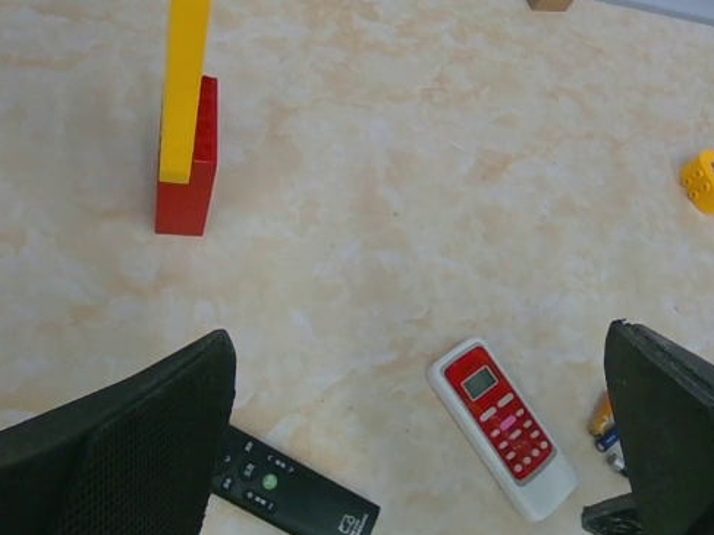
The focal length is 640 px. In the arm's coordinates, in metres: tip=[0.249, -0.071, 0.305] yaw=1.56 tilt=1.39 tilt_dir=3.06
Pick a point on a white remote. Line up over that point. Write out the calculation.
White remote: pixel (510, 440)
Where the gripper would land: (253, 501)
Offset right in the image: about 0.174 m
Offset up in the image: about 0.051 m
Image right, in the arm's axes = (cos(yaw), sin(yaw)) = (cos(1.56), sin(1.56)) = (0.011, 1.000)
Image up, in the arm's axes = (-sin(yaw), cos(yaw)) = (-1.000, 0.011)
Move = offset right * image right + offset up * image up = 0.174 * (0.011, 1.000) + 0.051 * (-1.000, 0.011) = (-0.049, 0.175) m
Goal = tip + move = (0.249, -0.071) + (-0.049, 0.175) = (0.200, 0.104) m
Distance to move = sqrt((-0.049)^2 + 0.175^2) = 0.182 m
Already lined up (within 0.02 m)? 0.182 >= 0.02, so no
